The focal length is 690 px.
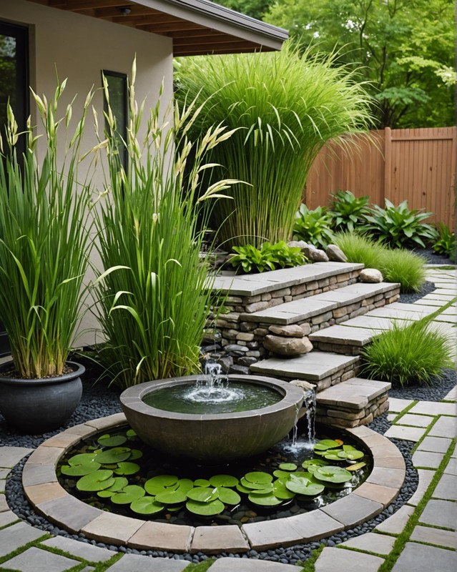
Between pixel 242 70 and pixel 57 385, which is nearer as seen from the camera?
pixel 57 385

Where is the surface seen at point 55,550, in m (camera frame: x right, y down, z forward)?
(-0.64, 0.98, 2.54)

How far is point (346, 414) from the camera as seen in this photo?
13.1 feet

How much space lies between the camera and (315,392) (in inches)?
165

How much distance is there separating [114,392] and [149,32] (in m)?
3.22

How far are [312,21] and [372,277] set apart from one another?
9.77 metres

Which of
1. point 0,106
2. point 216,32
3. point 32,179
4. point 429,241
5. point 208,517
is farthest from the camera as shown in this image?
point 429,241

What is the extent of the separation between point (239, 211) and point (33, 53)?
2496 millimetres

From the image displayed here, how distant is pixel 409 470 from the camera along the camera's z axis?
3.36m

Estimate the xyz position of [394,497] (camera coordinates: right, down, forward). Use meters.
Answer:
(0.73, 0.93, 3.00)

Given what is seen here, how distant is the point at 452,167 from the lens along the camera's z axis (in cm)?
1110

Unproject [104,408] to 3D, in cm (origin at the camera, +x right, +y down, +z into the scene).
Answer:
(-76, 75, 420)

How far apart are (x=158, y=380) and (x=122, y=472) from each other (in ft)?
2.18

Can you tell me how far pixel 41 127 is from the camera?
5004 mm

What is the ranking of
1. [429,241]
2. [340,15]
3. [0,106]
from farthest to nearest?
[340,15] > [429,241] > [0,106]

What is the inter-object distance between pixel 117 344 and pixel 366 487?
1.88 m

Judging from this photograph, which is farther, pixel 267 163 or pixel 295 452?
pixel 267 163

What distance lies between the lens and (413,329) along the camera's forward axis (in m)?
5.03

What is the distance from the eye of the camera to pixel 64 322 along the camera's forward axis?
378 cm

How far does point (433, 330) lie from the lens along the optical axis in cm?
575

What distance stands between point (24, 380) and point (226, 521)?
1.39 meters

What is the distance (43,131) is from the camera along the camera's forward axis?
5.00 m

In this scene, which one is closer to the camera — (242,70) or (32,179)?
(32,179)
